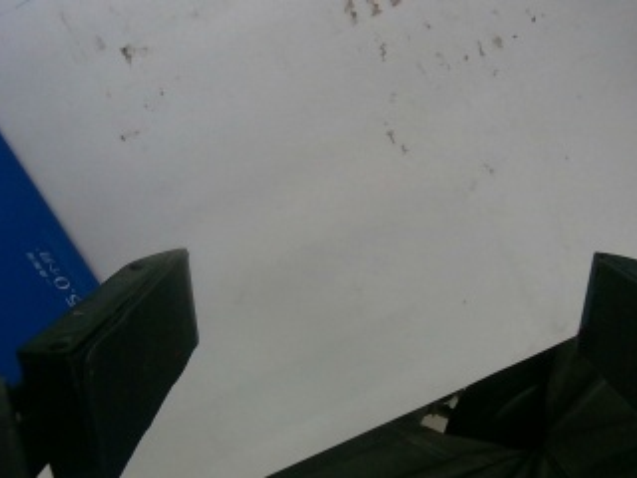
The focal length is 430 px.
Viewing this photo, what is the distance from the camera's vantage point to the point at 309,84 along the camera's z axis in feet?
0.760

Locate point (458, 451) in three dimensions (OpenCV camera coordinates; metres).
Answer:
(0.145, 0.218, 0.435)

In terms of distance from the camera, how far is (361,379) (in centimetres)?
26.7

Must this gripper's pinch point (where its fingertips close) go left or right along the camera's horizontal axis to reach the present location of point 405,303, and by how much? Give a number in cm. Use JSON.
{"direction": "right", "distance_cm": 3.6}

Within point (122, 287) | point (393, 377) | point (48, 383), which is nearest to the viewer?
point (48, 383)

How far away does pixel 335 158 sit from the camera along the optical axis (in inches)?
9.44

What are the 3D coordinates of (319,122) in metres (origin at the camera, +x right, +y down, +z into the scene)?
(0.001, -0.063, 0.236)

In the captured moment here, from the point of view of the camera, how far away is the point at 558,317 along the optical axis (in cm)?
26.1

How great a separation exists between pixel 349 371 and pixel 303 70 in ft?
0.579

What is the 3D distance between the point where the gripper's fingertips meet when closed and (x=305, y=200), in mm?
137

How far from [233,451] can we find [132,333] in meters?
0.231

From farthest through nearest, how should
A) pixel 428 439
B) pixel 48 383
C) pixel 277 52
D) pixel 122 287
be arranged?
pixel 428 439, pixel 277 52, pixel 122 287, pixel 48 383

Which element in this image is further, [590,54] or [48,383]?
[590,54]

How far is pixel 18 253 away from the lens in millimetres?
203

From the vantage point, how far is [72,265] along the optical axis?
0.767 feet

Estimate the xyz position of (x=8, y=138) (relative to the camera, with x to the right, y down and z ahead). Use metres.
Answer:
(-0.162, -0.053, 0.235)

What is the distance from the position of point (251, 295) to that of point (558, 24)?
0.748ft

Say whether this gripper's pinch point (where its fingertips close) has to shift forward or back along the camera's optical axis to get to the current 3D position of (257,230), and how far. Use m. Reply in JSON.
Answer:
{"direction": "forward", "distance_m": 0.134}

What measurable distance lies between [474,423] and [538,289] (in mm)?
308

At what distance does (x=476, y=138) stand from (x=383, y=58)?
6.8 cm

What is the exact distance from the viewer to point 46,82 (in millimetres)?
230

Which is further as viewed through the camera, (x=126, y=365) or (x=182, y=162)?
(x=182, y=162)

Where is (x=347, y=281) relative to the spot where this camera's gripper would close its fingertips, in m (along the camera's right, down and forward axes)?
(0.001, 0.018, 0.141)

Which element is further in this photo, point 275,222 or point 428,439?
point 428,439

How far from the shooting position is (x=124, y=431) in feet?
0.246

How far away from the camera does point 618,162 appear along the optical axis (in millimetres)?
242

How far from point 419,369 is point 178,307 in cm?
20.5
